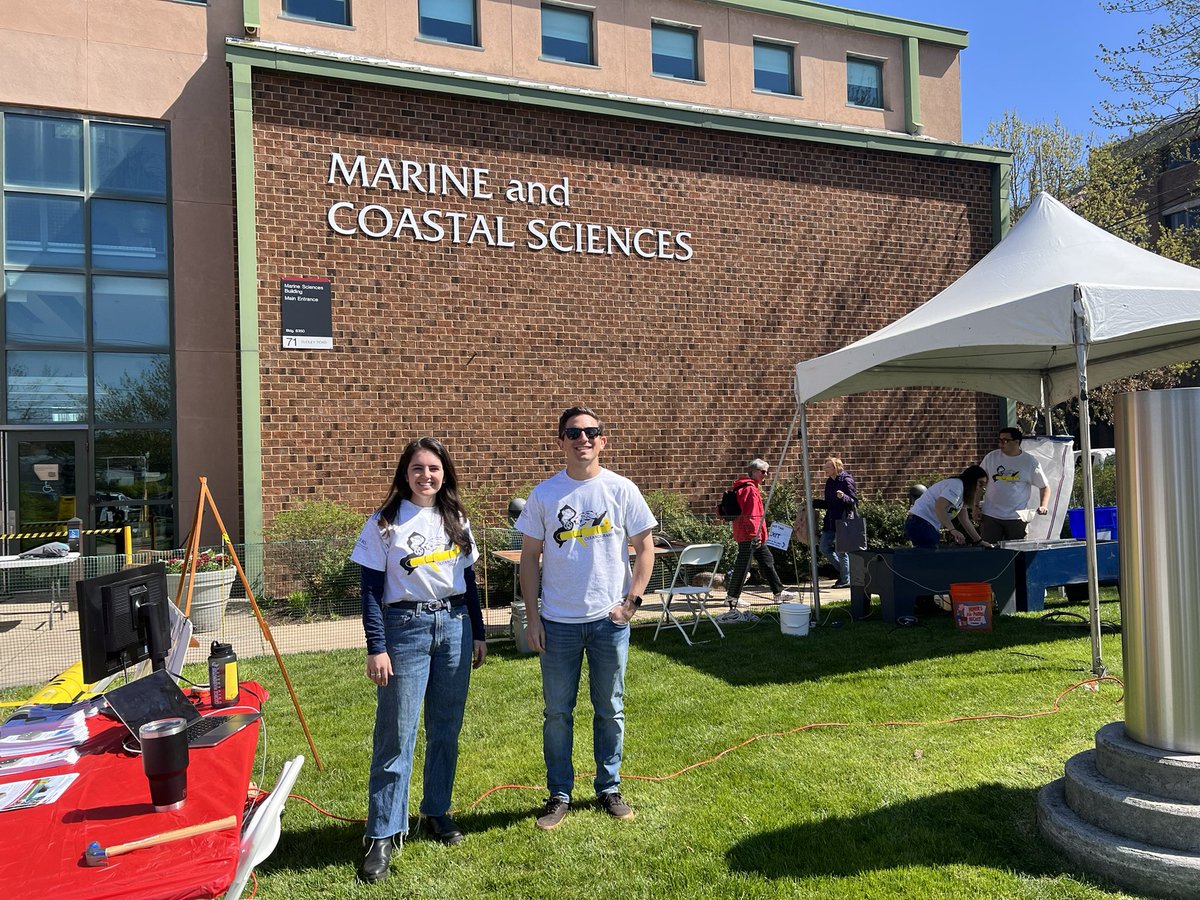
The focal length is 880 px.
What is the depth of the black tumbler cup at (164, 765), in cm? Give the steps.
Endpoints: (161, 719), (168, 811)
Actual size ≈ 27.6 cm
Size in pixels = √((168 − 161)² + (811 − 719)²) = 92 px
Distance = focal length × actual size ÷ size in pixels = 880 × 27.6 ÷ 92 = 264.0 cm
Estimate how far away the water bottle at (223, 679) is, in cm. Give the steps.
Endpoints: (221, 642), (223, 707)
Actual size ≈ 29.1 cm
Size in pixels = √((223 − 221)² + (707 − 642)²) = 65 px
Distance = focal length × actual size ÷ size in pixels = 880 × 29.1 ÷ 65 = 394.0 cm
